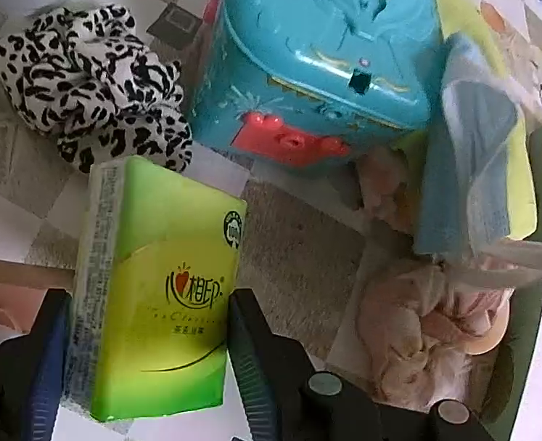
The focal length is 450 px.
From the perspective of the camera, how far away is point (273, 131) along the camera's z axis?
16.1 centimetres

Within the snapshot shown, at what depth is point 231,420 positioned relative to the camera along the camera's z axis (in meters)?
0.173

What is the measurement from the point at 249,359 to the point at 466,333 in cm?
14.1

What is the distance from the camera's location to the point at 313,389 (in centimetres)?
8.4

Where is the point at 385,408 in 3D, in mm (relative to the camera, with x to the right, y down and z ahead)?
(26, 39, 86)

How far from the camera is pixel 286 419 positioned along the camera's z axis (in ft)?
0.259

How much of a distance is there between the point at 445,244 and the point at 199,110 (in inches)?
4.15

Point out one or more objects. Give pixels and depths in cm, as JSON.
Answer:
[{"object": "pink cloth", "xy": [424, 328], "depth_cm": 19.5}, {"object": "green tissue pack", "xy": [159, 290], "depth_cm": 10.4}, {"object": "leopard scrunchie", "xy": [92, 94], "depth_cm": 14.2}, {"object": "teal box", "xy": [314, 28], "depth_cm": 11.9}]

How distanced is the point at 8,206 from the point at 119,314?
9.1 cm

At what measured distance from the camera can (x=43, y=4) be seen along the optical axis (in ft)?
0.535

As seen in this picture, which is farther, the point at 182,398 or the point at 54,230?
the point at 54,230

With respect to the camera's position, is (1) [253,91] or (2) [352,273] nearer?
(1) [253,91]

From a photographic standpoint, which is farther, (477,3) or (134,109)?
(477,3)

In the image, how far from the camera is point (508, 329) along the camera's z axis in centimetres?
24.5

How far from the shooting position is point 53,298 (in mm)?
103

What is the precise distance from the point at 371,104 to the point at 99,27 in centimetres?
10.2

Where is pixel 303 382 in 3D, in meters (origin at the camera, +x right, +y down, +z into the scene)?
(0.008, 0.032, 0.087)

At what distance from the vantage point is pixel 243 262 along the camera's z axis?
0.618 ft
